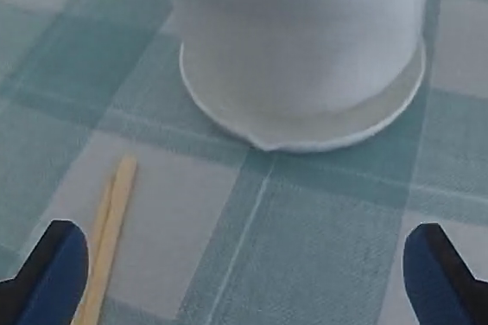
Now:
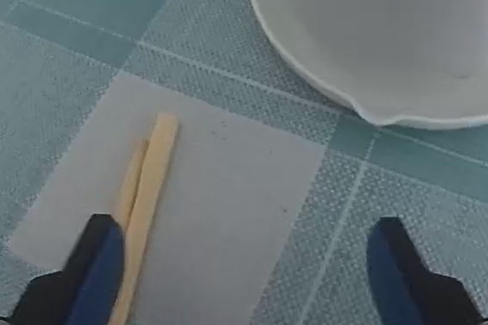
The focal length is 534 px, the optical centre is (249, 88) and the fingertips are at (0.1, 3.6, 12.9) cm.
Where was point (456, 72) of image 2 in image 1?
[317, 110]
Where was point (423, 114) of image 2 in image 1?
[299, 140]
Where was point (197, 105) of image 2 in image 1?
[150, 149]
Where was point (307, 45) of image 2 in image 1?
[218, 103]
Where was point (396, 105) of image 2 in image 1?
[280, 136]
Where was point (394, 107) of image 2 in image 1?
[279, 138]
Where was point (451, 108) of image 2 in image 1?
[320, 134]
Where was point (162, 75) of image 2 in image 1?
[125, 131]
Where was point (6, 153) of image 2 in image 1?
[17, 192]
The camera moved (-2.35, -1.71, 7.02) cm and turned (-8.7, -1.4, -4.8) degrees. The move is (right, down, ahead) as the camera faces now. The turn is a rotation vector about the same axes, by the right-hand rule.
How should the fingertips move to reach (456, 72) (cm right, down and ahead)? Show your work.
In image 1: (317, 110)
Lens distortion: too large to triangulate
Estimated depth ≈ 13.5 cm
Right of the camera ≈ 5.5 cm
Down from the camera ≈ -0.4 cm
Offset = (right, down, depth) - fingertips = (5.5, -0.4, 13.5) - (0.1, 3.6, 12.9) = (5.4, -4.0, 0.6) cm
Between the fingers? no
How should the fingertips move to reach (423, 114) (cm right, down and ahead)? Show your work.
In image 1: (299, 140)
Lens distortion: small
Corrected for the turn = (299, 140) rotated by (8.7, 1.4, 4.8) degrees = (311, 63)
Parallax in x = 311 - 423 = -112 px
Pixels from centre = 311 - 249 = 62 px
Depth = (focal length · move right - pixels from centre · move ahead) / parallax = (534 · (-2.35) - 62 · 7.02) / (-112) = (-1254.9 - 435.24) / (-112) = -1690.14 / (-112) = 15.1 cm
Right of the camera ≈ 5.1 cm
Down from the camera ≈ 0.8 cm
Offset = (right, down, depth) - fingertips = (5.1, 0.8, 15.1) - (0.1, 3.6, 12.9) = (5.0, -2.8, 2.2) cm
Between the fingers? no
